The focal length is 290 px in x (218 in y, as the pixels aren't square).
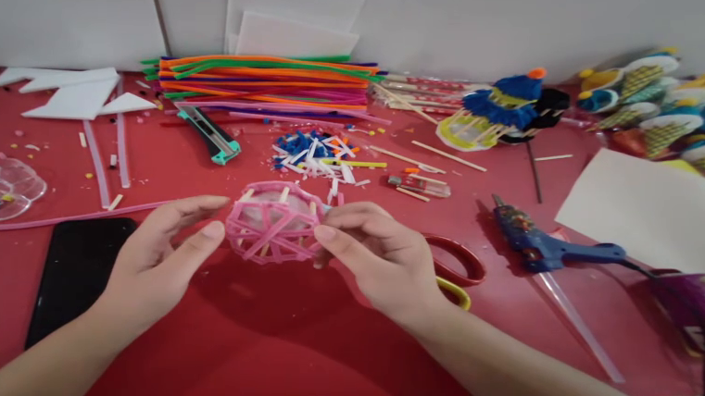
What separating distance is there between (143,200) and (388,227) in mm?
253

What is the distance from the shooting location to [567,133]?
1.955 feet

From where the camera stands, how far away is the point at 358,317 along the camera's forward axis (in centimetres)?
27.4

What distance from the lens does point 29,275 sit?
7.29 inches

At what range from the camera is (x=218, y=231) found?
17.9cm

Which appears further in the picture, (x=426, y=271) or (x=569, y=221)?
(x=569, y=221)

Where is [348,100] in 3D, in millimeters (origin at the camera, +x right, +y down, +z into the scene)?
(-13, -193, 482)

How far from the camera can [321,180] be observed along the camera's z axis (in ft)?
1.214

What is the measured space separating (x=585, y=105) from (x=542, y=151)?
150 mm

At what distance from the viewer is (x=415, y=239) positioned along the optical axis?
22.7 centimetres

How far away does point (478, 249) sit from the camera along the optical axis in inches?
15.11

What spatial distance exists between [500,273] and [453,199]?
0.122 meters

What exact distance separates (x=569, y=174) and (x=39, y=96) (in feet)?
2.470

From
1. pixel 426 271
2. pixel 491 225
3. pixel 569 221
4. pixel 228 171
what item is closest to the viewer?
pixel 426 271

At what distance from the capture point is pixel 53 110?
299mm

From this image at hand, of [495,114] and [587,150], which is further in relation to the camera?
[587,150]

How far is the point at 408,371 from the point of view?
0.265 meters

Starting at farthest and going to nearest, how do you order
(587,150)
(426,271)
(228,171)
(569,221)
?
1. (587,150)
2. (569,221)
3. (228,171)
4. (426,271)

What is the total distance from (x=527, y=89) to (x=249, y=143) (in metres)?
0.327

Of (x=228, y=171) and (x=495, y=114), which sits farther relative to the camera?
(x=495, y=114)

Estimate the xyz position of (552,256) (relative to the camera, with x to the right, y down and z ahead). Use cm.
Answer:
(19.9, 8.6, 37.7)

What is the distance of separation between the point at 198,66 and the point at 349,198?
1.034 ft

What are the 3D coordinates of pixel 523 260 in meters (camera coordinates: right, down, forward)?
(0.179, 0.095, 0.385)
